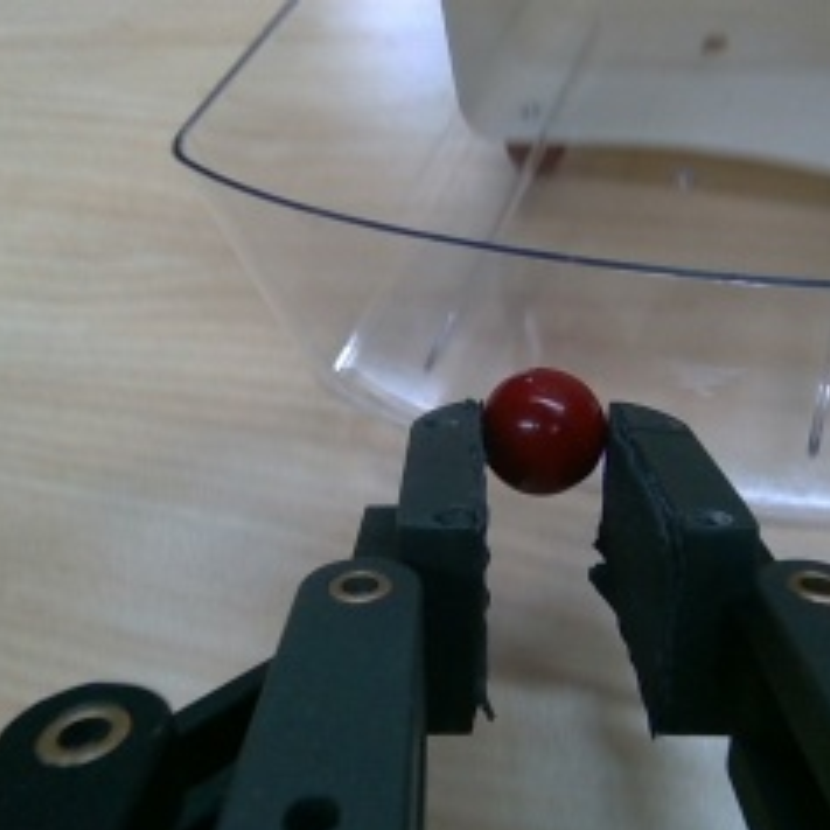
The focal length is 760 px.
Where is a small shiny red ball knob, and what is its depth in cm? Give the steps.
Pixel: (544, 429)
Endpoints: (544, 369), (544, 495)
Size in pixels = 495 − 369 = 126 px
True size ≈ 1.8 cm
Depth = focal length × true size ÷ size in pixels = 760 × 1.8 ÷ 126 = 10.9 cm
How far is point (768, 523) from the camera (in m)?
0.138
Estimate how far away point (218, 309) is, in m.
0.198
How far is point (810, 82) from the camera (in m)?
0.233
